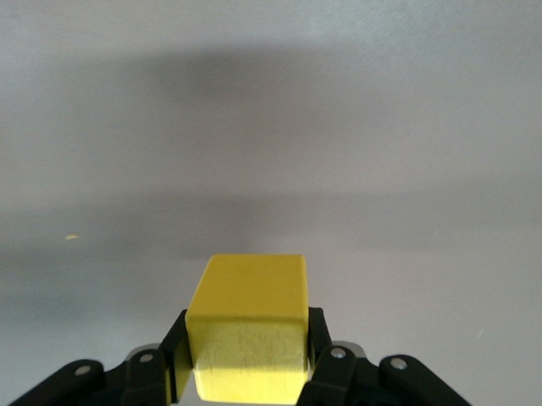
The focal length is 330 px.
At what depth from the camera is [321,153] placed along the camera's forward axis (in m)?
0.24

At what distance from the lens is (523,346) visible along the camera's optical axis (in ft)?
1.01

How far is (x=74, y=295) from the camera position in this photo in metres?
0.31

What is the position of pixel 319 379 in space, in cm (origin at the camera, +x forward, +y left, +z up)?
(9.6, -1.4, -5.2)

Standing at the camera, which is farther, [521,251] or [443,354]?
[443,354]

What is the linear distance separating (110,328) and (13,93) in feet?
0.75

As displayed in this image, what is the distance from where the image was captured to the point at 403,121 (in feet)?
0.74

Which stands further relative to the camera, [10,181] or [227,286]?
[10,181]

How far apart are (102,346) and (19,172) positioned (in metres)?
0.20

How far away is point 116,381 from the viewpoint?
10.8 cm

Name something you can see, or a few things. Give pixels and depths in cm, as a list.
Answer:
- block (247, 331): 12.5 cm

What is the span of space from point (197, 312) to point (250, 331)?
0.072 feet

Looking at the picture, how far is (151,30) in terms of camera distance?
0.21 meters

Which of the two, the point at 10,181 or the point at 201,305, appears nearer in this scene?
the point at 201,305

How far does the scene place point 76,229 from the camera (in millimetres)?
279

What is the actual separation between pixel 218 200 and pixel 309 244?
0.08 m

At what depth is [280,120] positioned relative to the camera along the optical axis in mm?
229

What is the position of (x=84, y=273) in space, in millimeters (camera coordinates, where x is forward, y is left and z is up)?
(301, 175, -64)
